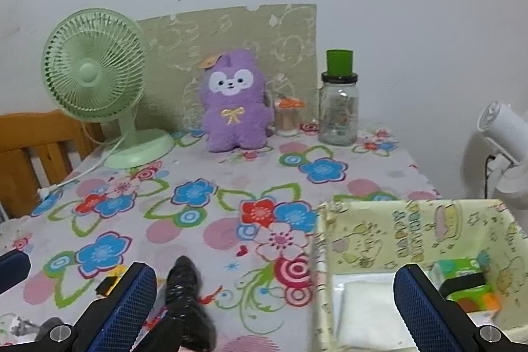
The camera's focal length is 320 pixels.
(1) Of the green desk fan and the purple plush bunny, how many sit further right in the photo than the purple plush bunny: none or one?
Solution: none
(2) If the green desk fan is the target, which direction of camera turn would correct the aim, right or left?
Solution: left
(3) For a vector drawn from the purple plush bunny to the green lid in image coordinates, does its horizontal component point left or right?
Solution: right
